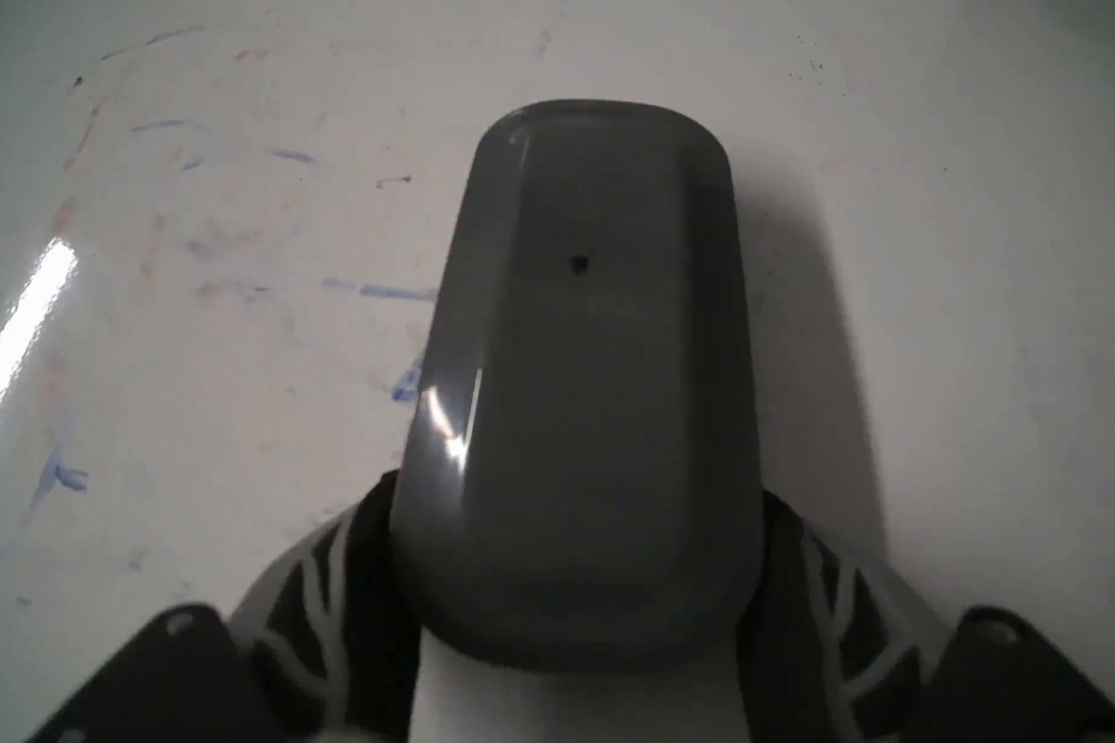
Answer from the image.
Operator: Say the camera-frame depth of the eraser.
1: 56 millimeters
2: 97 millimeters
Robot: 2
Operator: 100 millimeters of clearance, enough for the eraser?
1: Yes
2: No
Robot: 1
